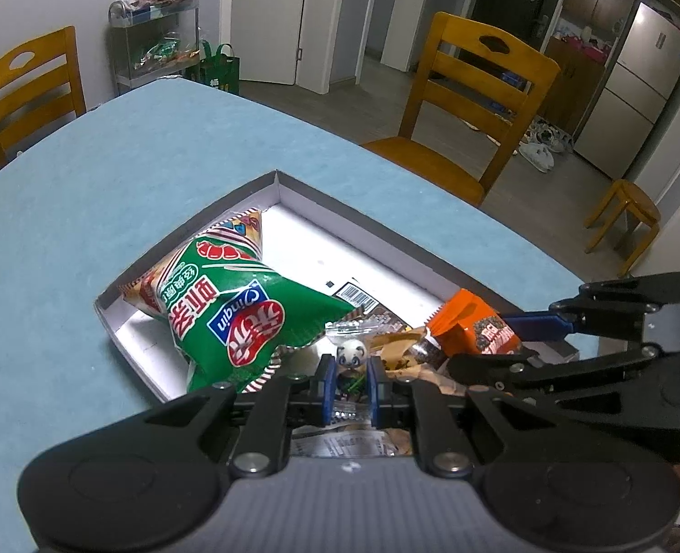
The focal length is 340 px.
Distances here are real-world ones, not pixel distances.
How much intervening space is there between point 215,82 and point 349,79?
4.069ft

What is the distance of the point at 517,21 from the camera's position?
6.464ft

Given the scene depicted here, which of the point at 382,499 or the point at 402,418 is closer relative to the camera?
the point at 382,499

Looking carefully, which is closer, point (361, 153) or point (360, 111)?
point (361, 153)

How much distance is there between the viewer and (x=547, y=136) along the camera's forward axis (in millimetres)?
2033

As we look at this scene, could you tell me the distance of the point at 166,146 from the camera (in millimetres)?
334

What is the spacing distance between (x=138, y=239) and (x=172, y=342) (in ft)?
0.334

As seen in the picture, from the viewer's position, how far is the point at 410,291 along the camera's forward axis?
0.276 metres

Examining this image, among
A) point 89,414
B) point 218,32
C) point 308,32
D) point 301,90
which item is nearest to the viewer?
point 89,414

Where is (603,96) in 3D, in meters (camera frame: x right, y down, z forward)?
(2.048, -1.416, 1.702)

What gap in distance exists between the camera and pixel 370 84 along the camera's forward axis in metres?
2.269

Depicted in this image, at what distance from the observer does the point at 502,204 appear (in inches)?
60.30

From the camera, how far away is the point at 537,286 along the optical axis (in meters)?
0.309

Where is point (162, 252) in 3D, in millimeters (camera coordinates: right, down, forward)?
(-131, -18, 222)

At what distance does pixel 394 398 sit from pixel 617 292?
160mm

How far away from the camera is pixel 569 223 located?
5.140 feet

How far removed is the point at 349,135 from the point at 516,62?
1.113 metres

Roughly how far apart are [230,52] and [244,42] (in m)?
0.809

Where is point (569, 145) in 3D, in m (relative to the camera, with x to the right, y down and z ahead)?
(1.902, -1.100, 2.145)

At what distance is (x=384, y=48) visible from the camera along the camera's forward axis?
249.4 centimetres

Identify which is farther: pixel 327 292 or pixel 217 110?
pixel 217 110

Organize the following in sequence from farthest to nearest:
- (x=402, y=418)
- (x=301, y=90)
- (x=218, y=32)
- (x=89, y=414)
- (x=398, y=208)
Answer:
(x=301, y=90) > (x=218, y=32) > (x=398, y=208) > (x=89, y=414) > (x=402, y=418)

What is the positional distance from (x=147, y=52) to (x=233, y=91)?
525mm
